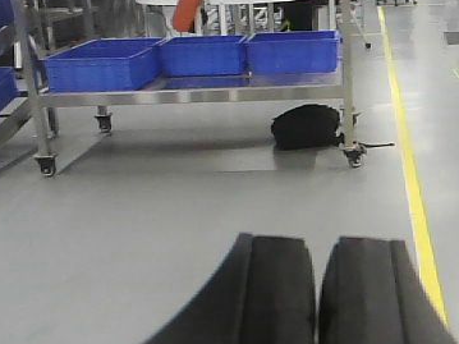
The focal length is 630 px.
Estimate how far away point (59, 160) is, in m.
3.103
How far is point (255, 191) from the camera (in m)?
2.626
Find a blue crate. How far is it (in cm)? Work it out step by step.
Location: (124, 64)
Endpoints: (46, 66), (157, 63)
Span in pixels = sqrt((157 - 46)^2 + (66 - 63)^2) = 111 px
True span ≈ 47.9 cm
Depth = focal length * true span / span in pixels = 630 * 47.9 / 111 = 271.9 cm
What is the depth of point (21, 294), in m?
1.967
